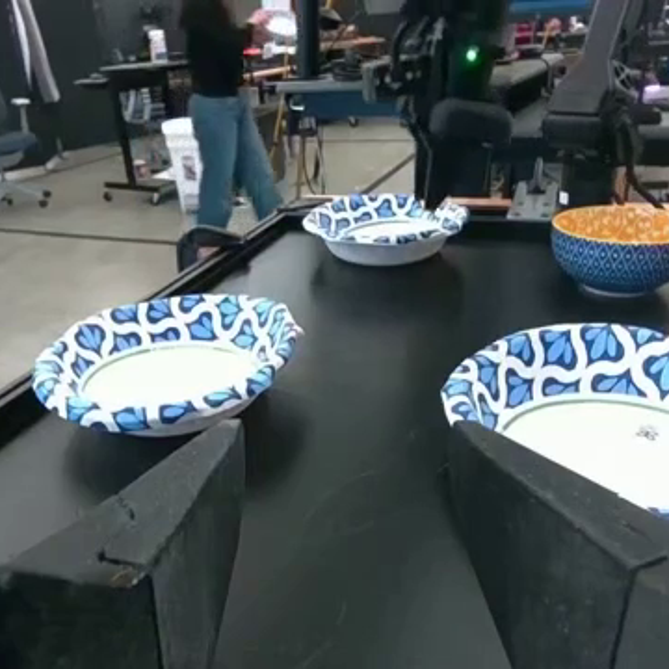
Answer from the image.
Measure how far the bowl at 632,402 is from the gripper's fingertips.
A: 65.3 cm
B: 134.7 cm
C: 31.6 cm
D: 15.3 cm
C: 31.6 cm
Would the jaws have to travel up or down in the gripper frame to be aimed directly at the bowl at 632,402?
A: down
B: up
A: down
